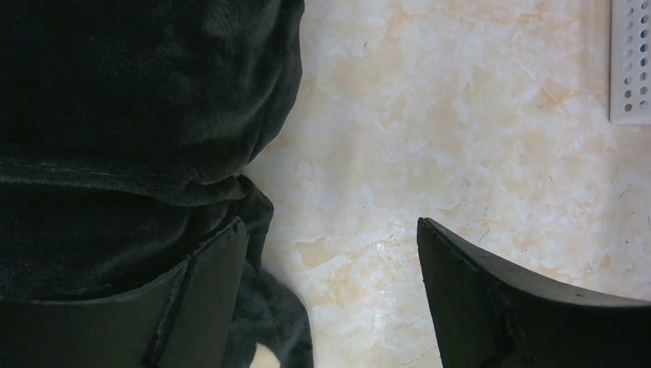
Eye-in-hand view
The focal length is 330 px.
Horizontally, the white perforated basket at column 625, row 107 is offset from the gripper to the right.
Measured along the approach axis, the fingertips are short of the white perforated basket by 0.22 meters.
